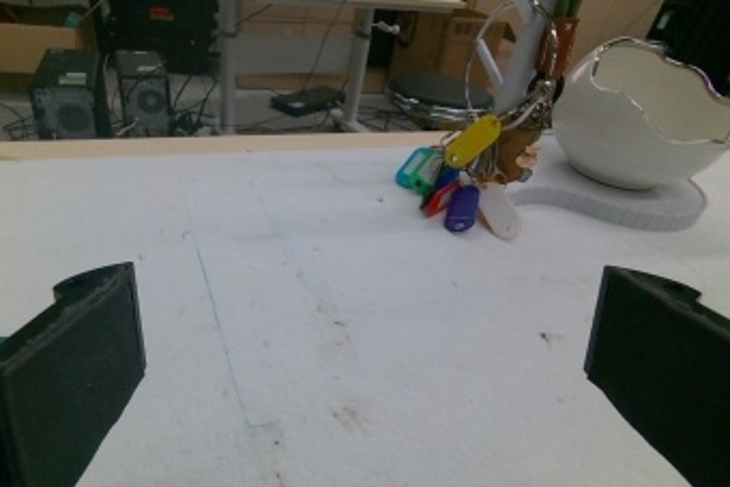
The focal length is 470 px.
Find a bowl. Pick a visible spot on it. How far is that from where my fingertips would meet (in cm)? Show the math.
Where the fingertips would meet: pixel (358, 288), depth ≈ 11.4 cm
Bowl: pixel (645, 123), depth ≈ 34.6 cm
Forward = object depth - fingertip depth = 34.6 - 11.4 = 23.2 cm
Right of the fingertips ≈ 23.5 cm
Down from the fingertips ≈ -10.8 cm
Distance = √(forward² + right² + down²) = √(23.2² + 23.5² + (-10.8)²) = 34.7 cm
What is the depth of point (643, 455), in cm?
20.2
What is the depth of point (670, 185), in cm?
41.9
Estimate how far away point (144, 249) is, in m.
0.276
